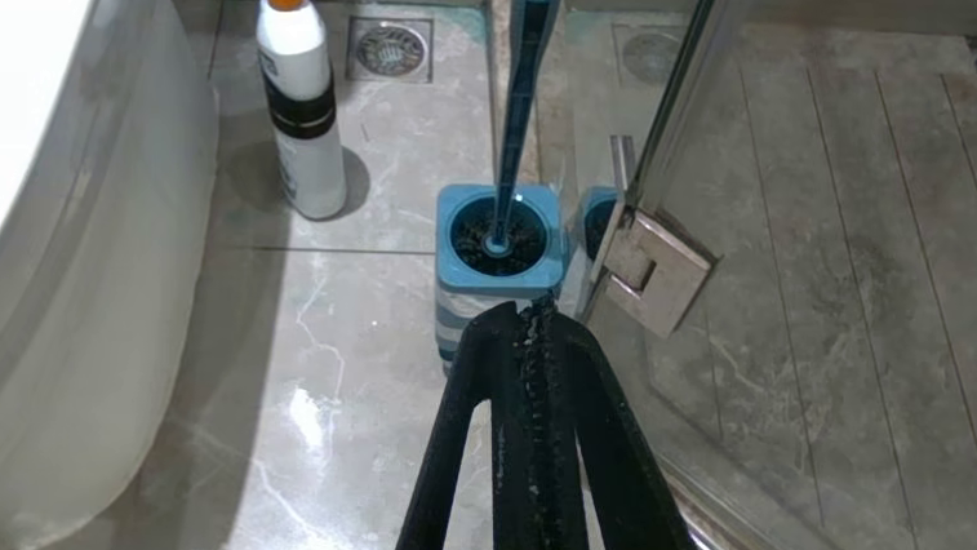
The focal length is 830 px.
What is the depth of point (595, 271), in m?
0.537
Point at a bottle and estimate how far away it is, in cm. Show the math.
Pixel: (288, 18)
Edge pixels: (267, 94), (333, 84)
Span in pixels = sqrt((333 - 267)^2 + (94 - 84)^2) = 67 px
Actual span: about 5.6 cm
Depth = focal length * actual span / span in pixels = 830 * 5.6 / 67 = 69.4 cm
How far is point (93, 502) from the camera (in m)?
0.676
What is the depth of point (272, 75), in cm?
67.5
